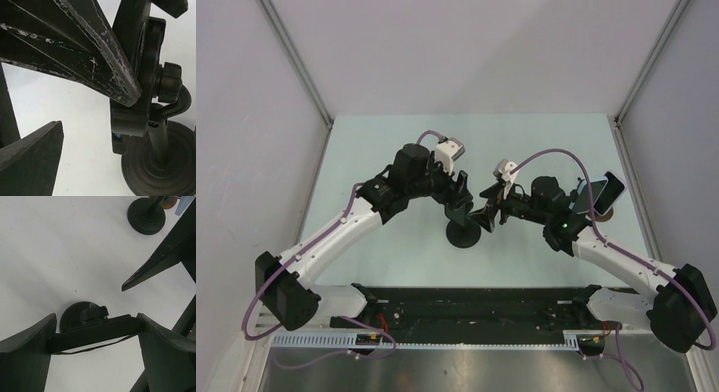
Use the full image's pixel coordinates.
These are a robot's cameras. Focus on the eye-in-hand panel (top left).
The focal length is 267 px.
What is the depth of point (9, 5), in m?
0.114
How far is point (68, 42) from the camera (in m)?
0.119
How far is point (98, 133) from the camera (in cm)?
39.5
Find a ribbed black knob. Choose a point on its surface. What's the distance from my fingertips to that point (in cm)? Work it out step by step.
Where the fingertips would meet: pixel (126, 124), depth ≈ 14.9 cm
Ribbed black knob: pixel (169, 78), depth ≈ 16.7 cm
Forward = object depth - fingertip depth = 16.7 - 14.9 = 1.8 cm
Right of the fingertips ≈ 2.7 cm
Down from the fingertips ≈ -2.7 cm
Distance = √(forward² + right² + down²) = √(1.8² + 2.7² + (-2.7)²) = 4.2 cm
